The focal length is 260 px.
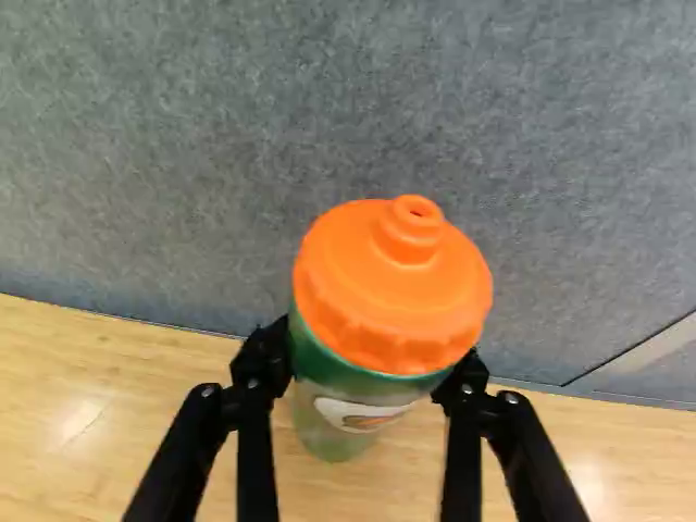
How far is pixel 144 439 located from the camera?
0.668 feet

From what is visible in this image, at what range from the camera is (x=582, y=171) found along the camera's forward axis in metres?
0.143

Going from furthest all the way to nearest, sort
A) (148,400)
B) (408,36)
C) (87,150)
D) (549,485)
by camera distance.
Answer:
(148,400) → (87,150) → (408,36) → (549,485)

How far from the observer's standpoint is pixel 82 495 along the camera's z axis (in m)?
0.174

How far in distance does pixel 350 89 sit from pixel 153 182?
0.148 meters

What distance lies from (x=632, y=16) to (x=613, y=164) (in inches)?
2.65

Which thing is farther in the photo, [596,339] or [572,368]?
[572,368]

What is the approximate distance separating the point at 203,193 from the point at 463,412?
0.665 ft

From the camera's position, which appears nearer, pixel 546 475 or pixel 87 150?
pixel 546 475

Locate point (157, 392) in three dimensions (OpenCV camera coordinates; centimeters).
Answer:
(-17.8, 10.6, 22.8)

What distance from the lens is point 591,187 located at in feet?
0.487

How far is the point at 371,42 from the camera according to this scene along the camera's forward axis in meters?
0.114

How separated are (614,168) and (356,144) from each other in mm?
143

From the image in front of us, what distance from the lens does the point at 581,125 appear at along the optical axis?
12.7 centimetres

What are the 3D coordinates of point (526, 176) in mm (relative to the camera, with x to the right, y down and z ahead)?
(97, -55, 148)

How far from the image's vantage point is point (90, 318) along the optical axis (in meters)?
0.263

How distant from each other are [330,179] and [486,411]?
149 millimetres

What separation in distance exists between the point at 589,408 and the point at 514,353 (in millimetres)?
95

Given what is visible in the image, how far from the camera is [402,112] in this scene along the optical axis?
0.434 ft

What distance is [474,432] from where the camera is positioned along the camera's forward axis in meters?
0.104

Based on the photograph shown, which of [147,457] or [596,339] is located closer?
[147,457]

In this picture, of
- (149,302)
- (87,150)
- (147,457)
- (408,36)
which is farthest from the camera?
(149,302)

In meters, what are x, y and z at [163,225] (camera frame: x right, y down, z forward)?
(-0.153, -0.037, 0.204)
